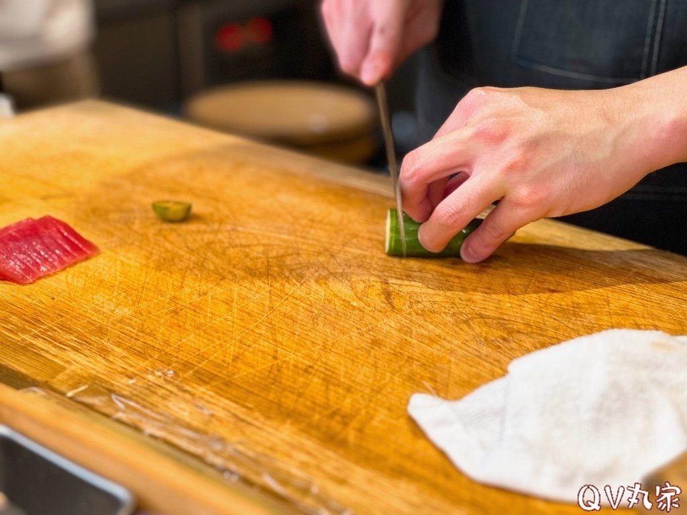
Compute the depth of the knife near (391, 159) in camera coordinates.
a. 81 cm b. 17 cm c. 8 cm d. 37 cm
a
Distance from camera: which is greater, pixel (638, 389) or pixel (373, 251)?
a. pixel (373, 251) b. pixel (638, 389)
a
Please identify which of pixel (631, 414) and pixel (26, 241) is nearest the camera.
a. pixel (26, 241) b. pixel (631, 414)
b
How far is the knife near (391, 159) located from the green cucumber near (415, 241)?
a. 9 cm b. 13 cm c. 4 cm d. 6 cm
d
How far away from the viewer does the green cucumber near (415, 241) sit?
a. 318 cm b. 81 cm c. 160 cm
b
Distance from pixel (638, 389) to pixel (26, 241)?
a. 42 cm b. 72 cm c. 207 cm d. 122 cm
a
